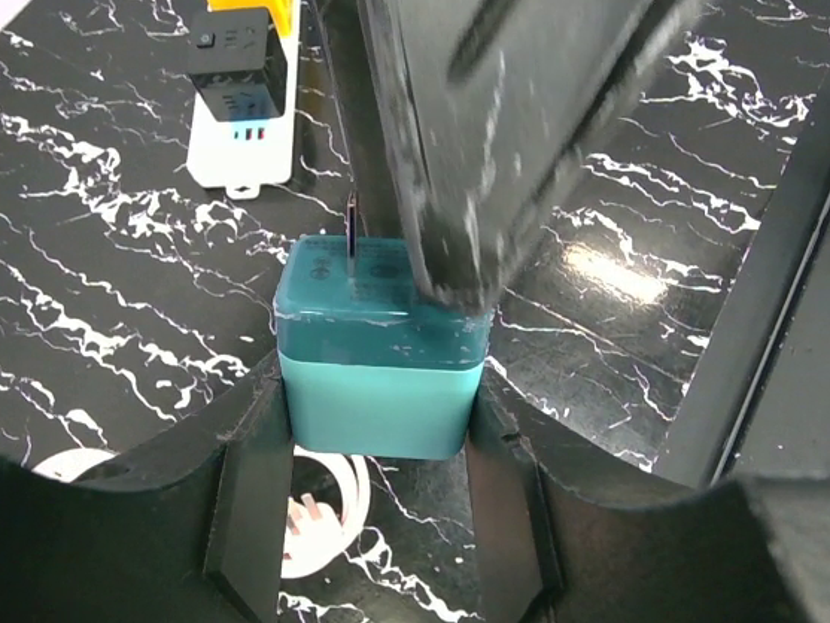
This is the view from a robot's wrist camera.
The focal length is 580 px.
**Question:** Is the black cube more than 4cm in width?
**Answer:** yes

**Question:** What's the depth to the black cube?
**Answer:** around 41.9cm

